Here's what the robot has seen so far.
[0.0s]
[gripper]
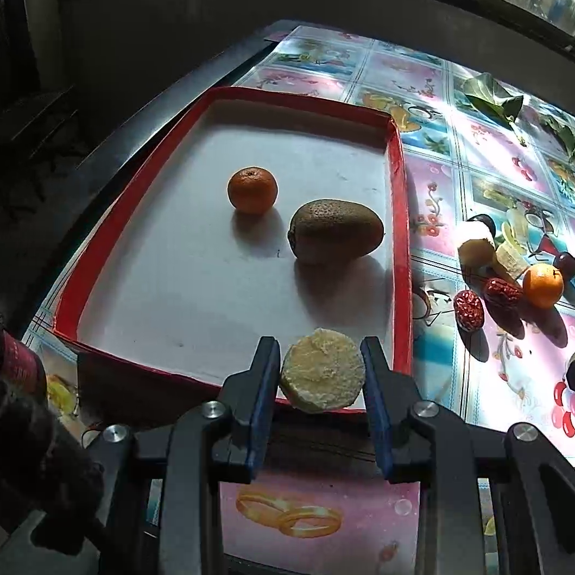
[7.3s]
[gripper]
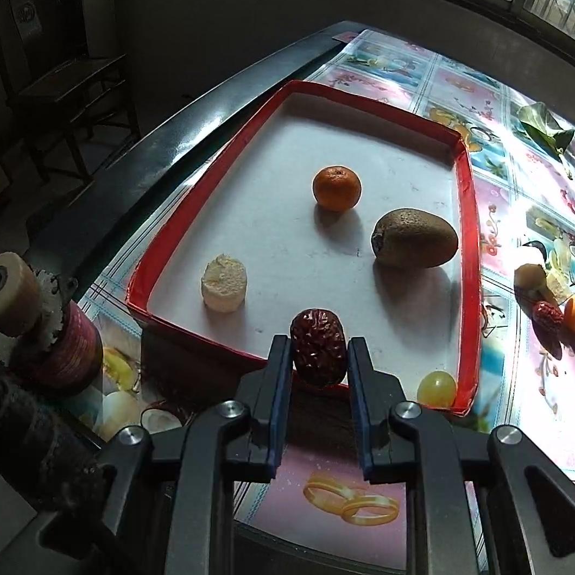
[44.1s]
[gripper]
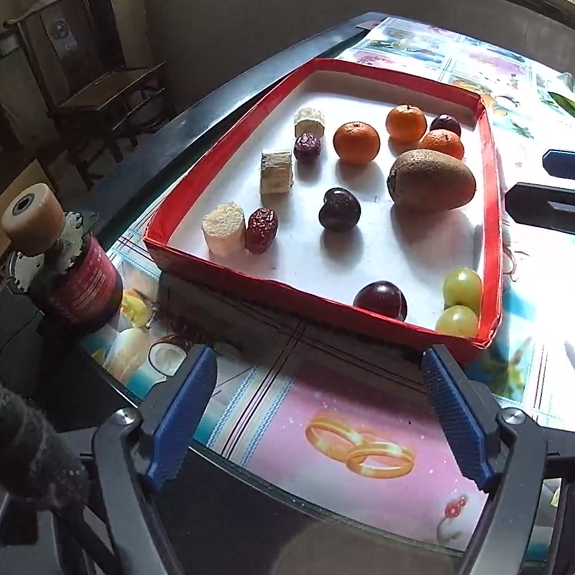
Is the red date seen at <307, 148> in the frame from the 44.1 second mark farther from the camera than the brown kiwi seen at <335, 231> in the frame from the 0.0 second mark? yes
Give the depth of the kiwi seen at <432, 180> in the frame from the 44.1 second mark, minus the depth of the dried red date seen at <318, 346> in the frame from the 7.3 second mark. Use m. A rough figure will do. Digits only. 0.08
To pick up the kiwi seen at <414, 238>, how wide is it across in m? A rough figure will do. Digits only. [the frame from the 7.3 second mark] 0.04
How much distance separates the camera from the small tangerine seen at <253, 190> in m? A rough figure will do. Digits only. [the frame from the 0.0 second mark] 0.23
